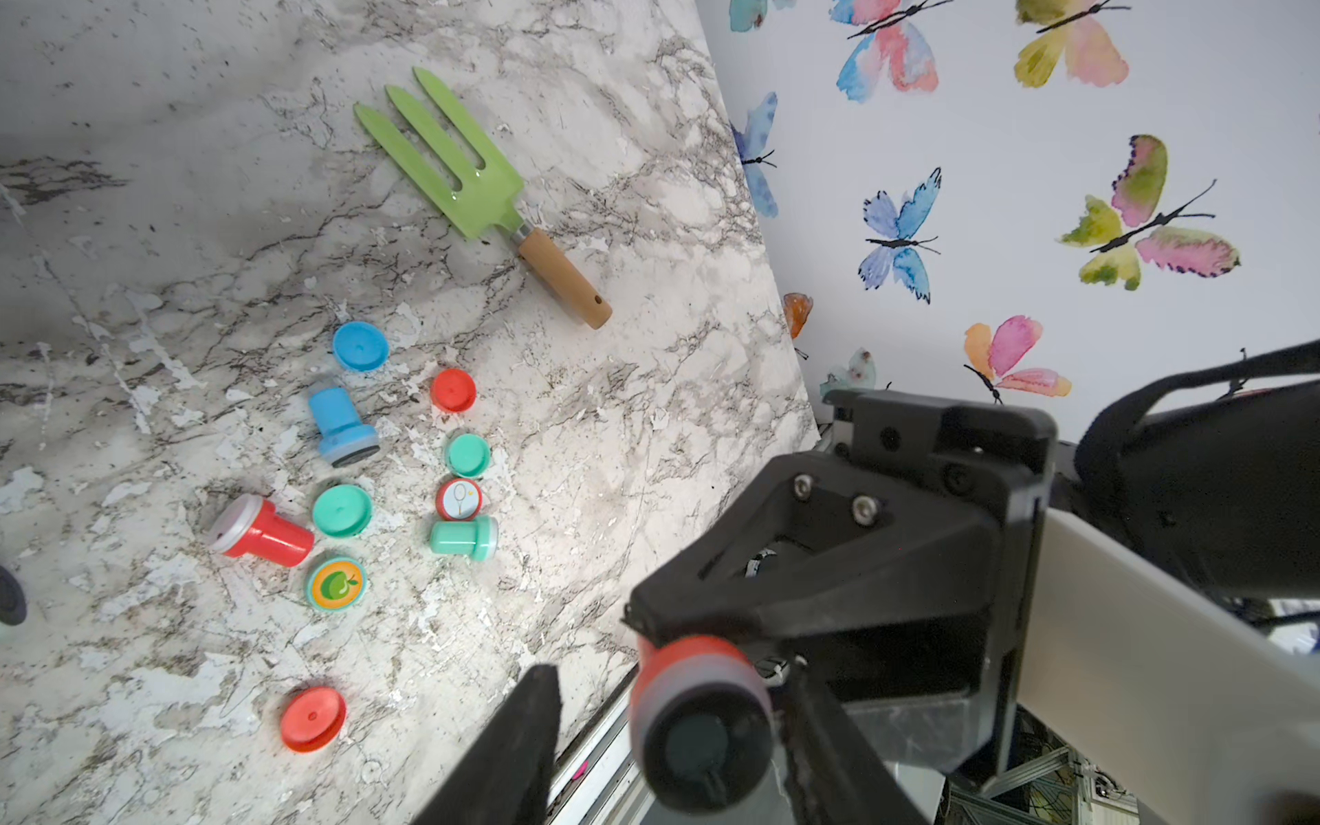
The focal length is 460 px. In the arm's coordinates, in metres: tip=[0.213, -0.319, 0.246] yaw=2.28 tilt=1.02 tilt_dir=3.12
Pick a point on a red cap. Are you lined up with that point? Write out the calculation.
Red cap: at (318, 711)
Spot straight below the gripper: (666, 682)
Error right in the image: about -0.007 m
Error up in the image: about -0.054 m
Image right, in the arm's axes = (cos(yaw), sin(yaw)) = (cos(2.28), sin(2.28)) = (-0.651, 0.759)
Image up, in the arm's axes = (-sin(yaw), cos(yaw)) = (-0.759, -0.651)
Move = error right * image right + error up * image up = -0.007 * (-0.651, 0.759) + (-0.054) * (-0.759, -0.651) = (0.046, 0.030) m
Target = tip + move = (0.213, -0.319) + (0.046, 0.030) = (0.259, -0.289) m
Distance to move = sqrt(0.046^2 + 0.030^2) = 0.055 m
Lined up (within 0.02 m)? 0.055 >= 0.02, so no
